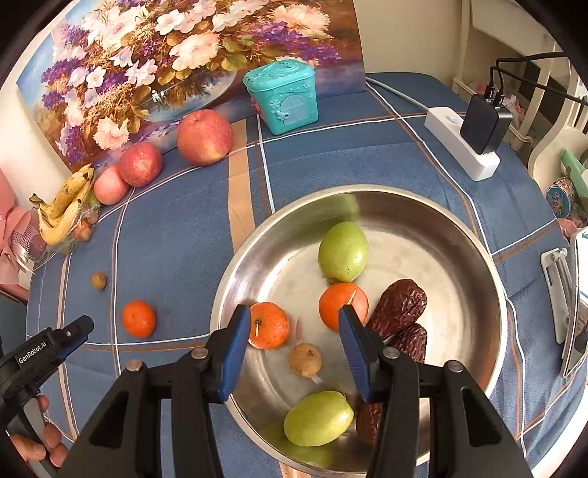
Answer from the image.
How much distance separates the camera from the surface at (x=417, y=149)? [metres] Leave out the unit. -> 0.222
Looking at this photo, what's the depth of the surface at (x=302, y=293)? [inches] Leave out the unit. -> 7.3
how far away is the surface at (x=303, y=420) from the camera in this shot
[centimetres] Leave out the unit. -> 11.9
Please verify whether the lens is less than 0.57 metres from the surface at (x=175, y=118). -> yes
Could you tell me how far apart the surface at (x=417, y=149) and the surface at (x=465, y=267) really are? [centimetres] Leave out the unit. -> 15.6
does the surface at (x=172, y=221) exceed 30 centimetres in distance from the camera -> no
